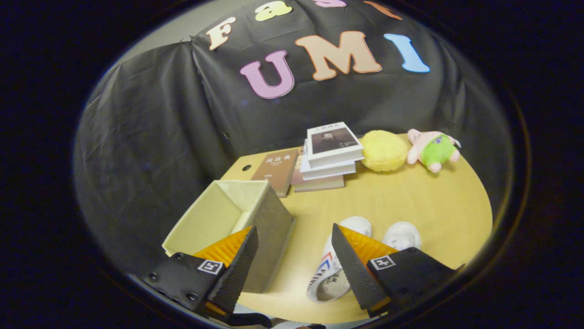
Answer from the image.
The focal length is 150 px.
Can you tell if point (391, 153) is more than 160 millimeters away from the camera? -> yes
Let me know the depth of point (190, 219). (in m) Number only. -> 0.285
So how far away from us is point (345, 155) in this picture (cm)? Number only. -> 41.6
